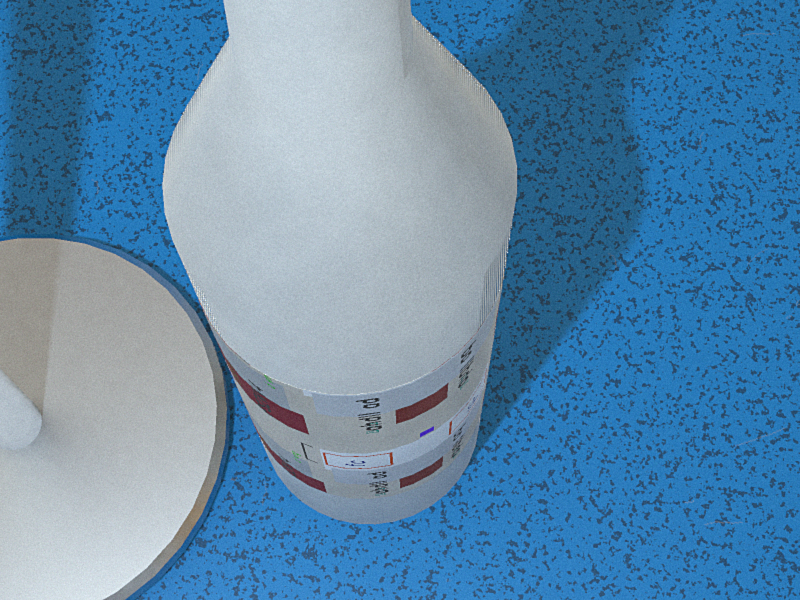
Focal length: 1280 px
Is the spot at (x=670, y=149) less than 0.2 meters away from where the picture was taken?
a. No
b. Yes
a.

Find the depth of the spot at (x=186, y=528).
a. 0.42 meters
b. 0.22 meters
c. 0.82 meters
a.

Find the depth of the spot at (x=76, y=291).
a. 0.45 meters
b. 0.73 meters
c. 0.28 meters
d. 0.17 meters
a.

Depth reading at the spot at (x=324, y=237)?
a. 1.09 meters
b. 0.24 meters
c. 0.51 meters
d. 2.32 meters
b.

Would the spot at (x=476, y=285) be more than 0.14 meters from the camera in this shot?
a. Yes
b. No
a.

